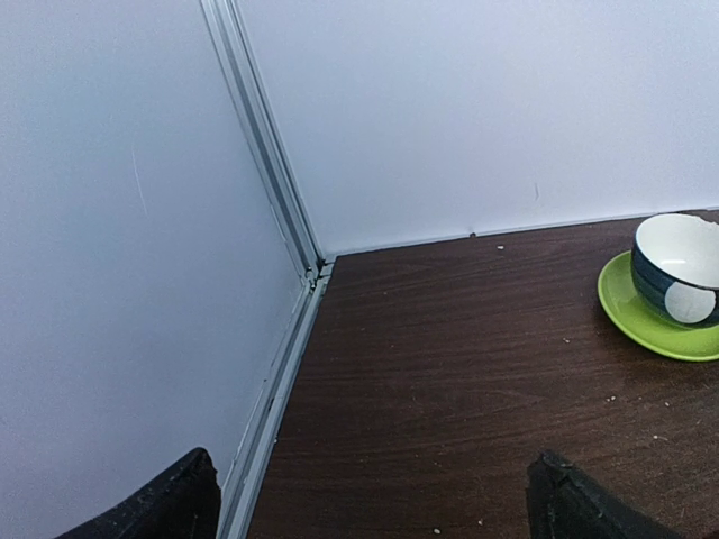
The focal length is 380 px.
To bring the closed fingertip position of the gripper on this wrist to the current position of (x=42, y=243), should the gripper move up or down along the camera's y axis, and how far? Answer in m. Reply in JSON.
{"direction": "up", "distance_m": 0.073}

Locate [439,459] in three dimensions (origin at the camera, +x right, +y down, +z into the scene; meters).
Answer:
(0.047, 0.118, 0.227)

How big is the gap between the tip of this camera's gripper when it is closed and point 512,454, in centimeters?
16.3

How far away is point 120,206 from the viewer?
0.21 meters

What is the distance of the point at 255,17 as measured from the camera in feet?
1.17

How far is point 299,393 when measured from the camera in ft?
1.00

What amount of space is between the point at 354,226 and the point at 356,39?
0.774 feet

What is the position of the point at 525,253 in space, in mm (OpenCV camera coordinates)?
(172, -30, 393)

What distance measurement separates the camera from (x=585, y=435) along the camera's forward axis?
0.680 ft

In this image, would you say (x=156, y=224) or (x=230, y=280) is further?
(x=230, y=280)

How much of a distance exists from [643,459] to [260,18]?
54.6 centimetres

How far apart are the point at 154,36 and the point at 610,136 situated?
50.3 centimetres

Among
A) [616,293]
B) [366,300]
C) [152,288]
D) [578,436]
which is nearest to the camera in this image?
[578,436]

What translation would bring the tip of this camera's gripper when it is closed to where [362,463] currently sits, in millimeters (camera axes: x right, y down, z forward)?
(-6, 72, 145)

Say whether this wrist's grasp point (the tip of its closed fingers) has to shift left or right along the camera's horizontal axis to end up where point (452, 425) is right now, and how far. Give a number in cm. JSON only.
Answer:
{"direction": "right", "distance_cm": 5.7}

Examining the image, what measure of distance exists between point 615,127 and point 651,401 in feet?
1.09

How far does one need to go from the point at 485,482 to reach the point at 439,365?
4.25 inches

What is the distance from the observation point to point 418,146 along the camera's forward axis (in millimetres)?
425

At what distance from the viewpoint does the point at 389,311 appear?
0.37 meters

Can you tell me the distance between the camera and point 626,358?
0.24 m

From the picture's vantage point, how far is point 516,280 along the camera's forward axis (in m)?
0.36

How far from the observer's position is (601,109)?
1.186 ft

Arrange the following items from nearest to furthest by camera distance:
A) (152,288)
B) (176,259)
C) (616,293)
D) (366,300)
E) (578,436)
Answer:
1. (578,436)
2. (152,288)
3. (176,259)
4. (616,293)
5. (366,300)

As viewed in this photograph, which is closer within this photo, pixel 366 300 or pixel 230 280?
pixel 230 280

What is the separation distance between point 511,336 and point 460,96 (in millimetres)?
270

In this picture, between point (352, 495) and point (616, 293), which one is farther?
point (616, 293)

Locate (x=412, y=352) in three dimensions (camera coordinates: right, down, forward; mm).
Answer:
(37, 61, 316)
